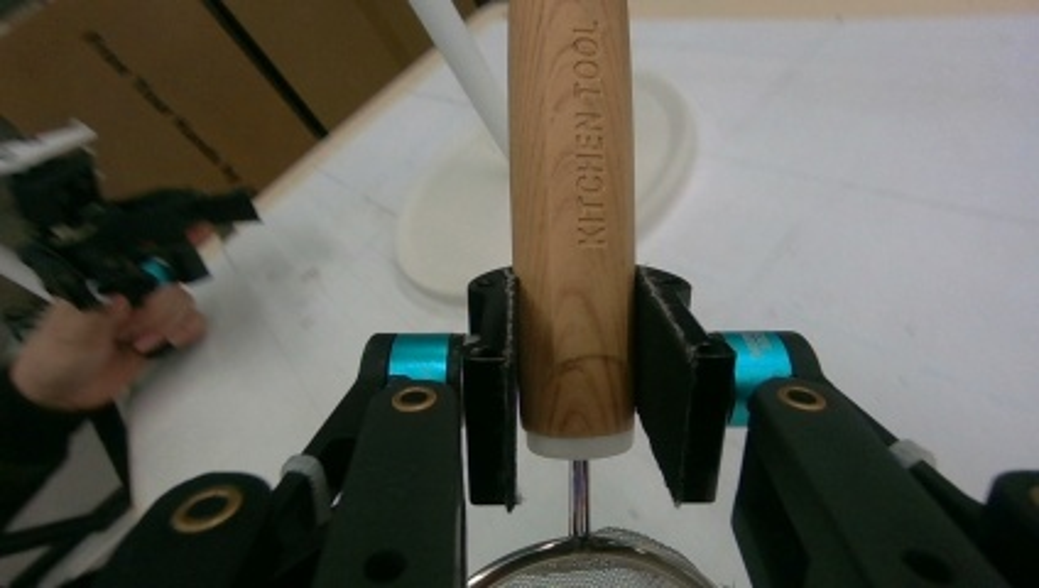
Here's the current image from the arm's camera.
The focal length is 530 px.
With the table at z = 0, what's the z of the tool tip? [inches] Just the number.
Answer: 4.4
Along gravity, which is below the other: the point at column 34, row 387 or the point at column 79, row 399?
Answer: point at column 79, row 399
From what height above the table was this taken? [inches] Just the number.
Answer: 7.7
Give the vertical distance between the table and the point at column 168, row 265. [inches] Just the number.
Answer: 3.4
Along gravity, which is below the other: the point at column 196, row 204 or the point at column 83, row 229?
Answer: point at column 196, row 204
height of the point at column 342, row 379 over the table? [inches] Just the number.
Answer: 0.0
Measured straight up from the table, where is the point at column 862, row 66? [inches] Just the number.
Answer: 0.0
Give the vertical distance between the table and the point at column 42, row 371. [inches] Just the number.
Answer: 2.4
